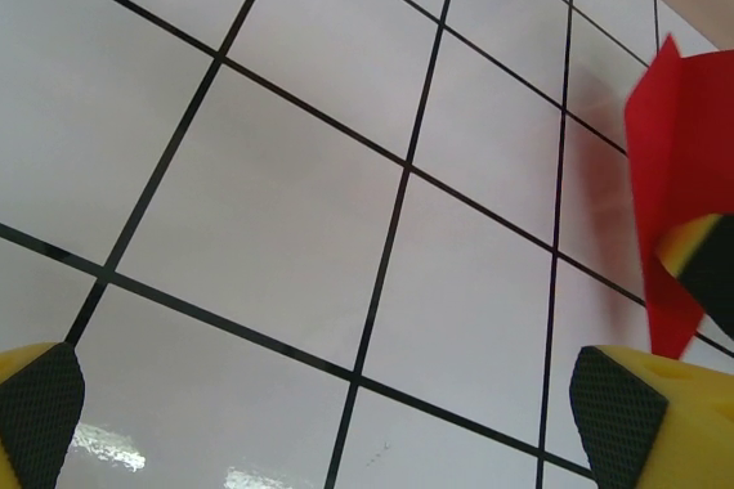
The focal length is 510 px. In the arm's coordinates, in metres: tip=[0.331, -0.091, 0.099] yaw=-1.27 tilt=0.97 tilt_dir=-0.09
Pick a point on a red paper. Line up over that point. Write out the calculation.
Red paper: pixel (680, 103)
Where the gripper would land: (191, 381)
Offset right in the picture ≈ 0.255 m
Offset up in the picture ≈ 0.153 m
Picture right, in the arm's axes = (cos(yaw), sin(yaw)) = (cos(-1.27), sin(-1.27)) = (0.296, -0.955)
Picture up, in the arm's axes = (-sin(yaw), cos(yaw)) = (0.955, 0.296)
Move = offset right * picture right + offset up * picture up = 0.255 * (0.296, -0.955) + 0.153 * (0.955, 0.296) = (0.222, -0.198) m
Target = tip + move = (0.331, -0.091) + (0.222, -0.198) = (0.553, -0.289) m
Distance to move = sqrt(0.222^2 + (-0.198)^2) = 0.297 m
Lined up before moving (within 0.02 m)? 0.297 >= 0.02, so no
